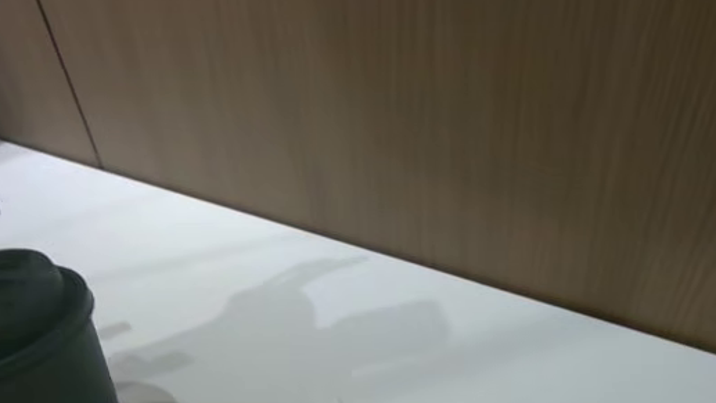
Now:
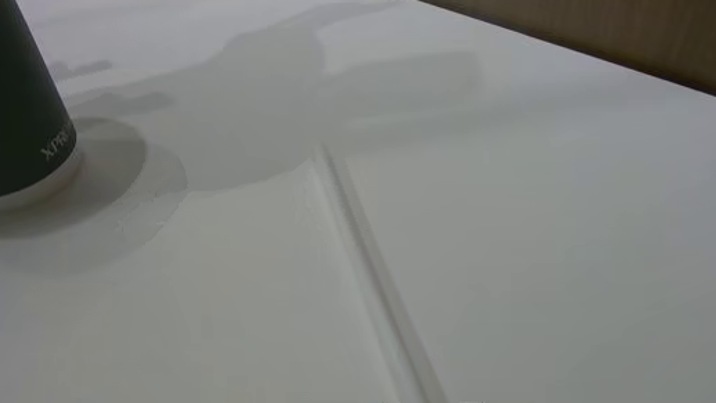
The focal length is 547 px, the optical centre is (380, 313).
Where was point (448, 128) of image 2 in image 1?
[435, 370]
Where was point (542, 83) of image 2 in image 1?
[500, 325]
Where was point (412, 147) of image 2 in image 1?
[410, 391]
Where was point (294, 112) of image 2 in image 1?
[304, 365]
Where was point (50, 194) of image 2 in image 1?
out of view
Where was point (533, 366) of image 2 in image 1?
out of view
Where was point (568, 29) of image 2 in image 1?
[510, 278]
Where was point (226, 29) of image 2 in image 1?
[228, 289]
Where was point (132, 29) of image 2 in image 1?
[142, 292]
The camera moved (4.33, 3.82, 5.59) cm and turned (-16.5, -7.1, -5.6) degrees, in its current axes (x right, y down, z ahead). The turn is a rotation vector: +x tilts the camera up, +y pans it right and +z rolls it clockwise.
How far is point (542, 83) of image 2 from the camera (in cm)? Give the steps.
Match in image 1: (500, 325)
Lens distortion: small
Without the rotation = (500, 325) rotated by (16.5, 7.1, 5.6) degrees = (585, 178)
Shift in y = 178 - 83 = 95 px
Pixels from centre = 178 - 313 = -135 px
Depth = (focal length * move down - pixels from centre * move ahead) / shift = (547 * 3.82 - (-135) * 5.59) / 95 = (2089.54 - (-754.65)) / 95 = 2844.19 / 95 = 29.9 cm
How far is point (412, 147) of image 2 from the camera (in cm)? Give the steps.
Match in image 1: (410, 391)
Lens distortion: small
Without the rotation = (410, 391) rotated by (16.5, 7.1, 5.6) degrees = (479, 238)
Shift in y = 238 - 147 = 91 px
Pixels from centre = 238 - 313 = -75 px
Depth = (focal length * move down - pixels from centre * move ahead) / shift = (547 * 3.82 - (-75) * 5.59) / 91 = (2089.54 - (-419.25)) / 91 = 2508.79 / 91 = 27.6 cm
